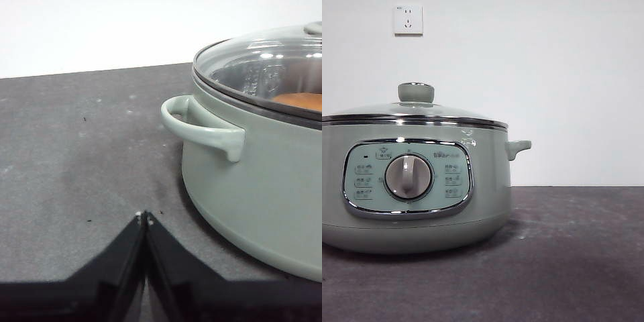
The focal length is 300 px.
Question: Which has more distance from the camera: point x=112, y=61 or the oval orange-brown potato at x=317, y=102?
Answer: Point x=112, y=61

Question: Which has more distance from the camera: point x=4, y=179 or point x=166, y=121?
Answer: Point x=4, y=179

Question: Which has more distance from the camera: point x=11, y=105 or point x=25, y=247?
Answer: Point x=11, y=105

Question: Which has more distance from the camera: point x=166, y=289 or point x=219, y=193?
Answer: Point x=219, y=193

